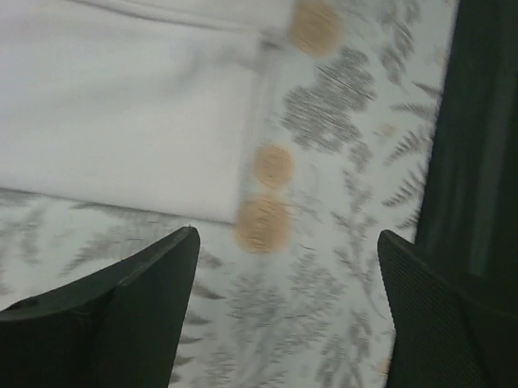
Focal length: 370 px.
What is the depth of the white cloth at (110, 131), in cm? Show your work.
Actual size ≈ 12.4 cm
Edge pixels: (99, 202), (130, 16)
Size in pixels = sqrt((130 - 99)^2 + (202 - 16)^2) = 189 px
Depth = focal length * actual size / size in pixels = 370 * 12.4 / 189 = 24.3 cm
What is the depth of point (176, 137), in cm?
24.6
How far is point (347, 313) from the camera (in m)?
0.26
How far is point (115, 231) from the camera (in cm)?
23.6
